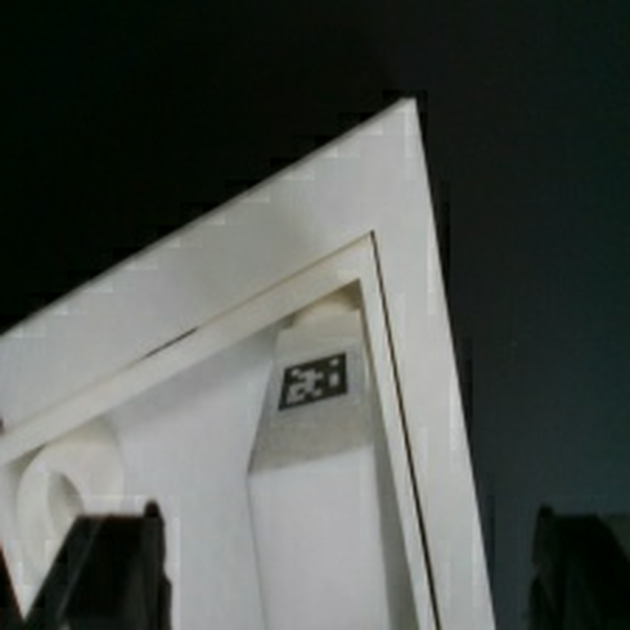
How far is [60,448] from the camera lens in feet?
0.577

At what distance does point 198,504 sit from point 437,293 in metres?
0.121

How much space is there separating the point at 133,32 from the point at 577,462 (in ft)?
0.701

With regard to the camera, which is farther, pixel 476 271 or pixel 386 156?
pixel 476 271

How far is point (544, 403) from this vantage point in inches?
7.61

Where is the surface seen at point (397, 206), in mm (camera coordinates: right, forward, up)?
(27, 155, 20)

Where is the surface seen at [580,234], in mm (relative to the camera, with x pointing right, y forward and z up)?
(107, 182, 17)

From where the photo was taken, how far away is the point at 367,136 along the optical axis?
153mm

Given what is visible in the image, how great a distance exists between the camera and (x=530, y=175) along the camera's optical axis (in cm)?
18.0

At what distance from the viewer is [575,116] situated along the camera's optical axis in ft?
0.577

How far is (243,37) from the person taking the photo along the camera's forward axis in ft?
0.577

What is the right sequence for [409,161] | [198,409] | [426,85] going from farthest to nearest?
[198,409] → [426,85] → [409,161]

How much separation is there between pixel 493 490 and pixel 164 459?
0.487 feet

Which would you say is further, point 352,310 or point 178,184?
point 178,184

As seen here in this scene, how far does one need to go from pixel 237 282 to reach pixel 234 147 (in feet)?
0.125

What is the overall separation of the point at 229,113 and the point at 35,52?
80 mm

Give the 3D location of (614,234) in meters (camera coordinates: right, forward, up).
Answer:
(0.120, 0.182, 0.017)

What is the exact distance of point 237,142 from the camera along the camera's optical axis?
181 mm

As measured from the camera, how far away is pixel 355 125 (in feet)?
0.587

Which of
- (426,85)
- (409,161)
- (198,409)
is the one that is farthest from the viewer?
(198,409)

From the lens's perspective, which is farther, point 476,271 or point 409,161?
point 476,271

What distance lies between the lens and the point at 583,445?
196 mm

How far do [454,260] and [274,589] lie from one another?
0.116m
